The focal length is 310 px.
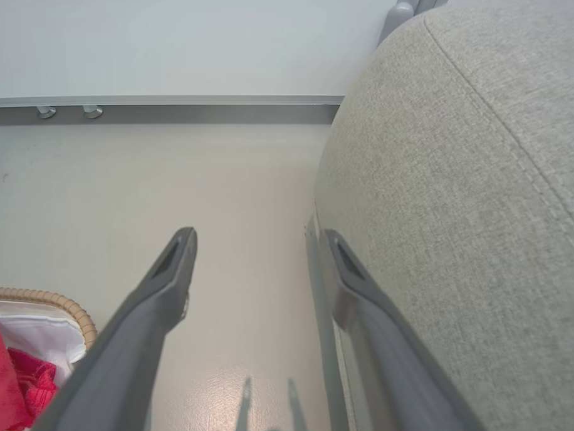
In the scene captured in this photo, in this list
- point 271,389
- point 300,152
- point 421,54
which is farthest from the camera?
point 300,152

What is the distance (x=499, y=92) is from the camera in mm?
171

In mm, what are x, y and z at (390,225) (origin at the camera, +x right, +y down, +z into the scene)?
(63, 6, 201)

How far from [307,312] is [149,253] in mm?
248

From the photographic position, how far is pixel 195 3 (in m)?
0.429

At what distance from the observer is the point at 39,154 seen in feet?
1.743

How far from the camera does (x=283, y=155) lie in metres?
0.592

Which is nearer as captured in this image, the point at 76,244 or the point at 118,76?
the point at 76,244

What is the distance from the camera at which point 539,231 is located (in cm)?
13.5

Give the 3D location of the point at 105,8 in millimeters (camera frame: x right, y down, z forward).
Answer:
(-268, -309, 414)

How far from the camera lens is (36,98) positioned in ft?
1.677

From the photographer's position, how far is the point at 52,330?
27.9 centimetres

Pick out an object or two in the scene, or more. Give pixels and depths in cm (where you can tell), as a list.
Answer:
- grey upright post (400, 13)
- metal rail (158, 101): 55.0 cm
- pale wall panel (95, 37): 44.5 cm

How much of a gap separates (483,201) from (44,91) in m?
0.676

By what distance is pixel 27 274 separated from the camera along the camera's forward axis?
0.403 m

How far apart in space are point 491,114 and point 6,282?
0.577 m

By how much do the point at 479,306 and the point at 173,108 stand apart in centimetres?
65.9

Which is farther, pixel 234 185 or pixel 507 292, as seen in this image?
pixel 234 185
